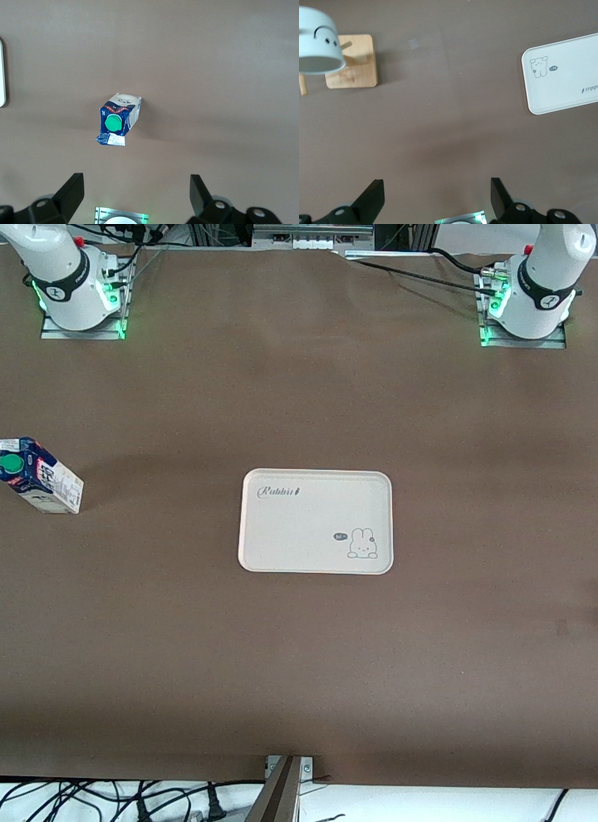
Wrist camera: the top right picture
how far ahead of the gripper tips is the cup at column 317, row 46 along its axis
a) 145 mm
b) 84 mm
a) 145 mm

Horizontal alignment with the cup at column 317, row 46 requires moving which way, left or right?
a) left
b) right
a) left

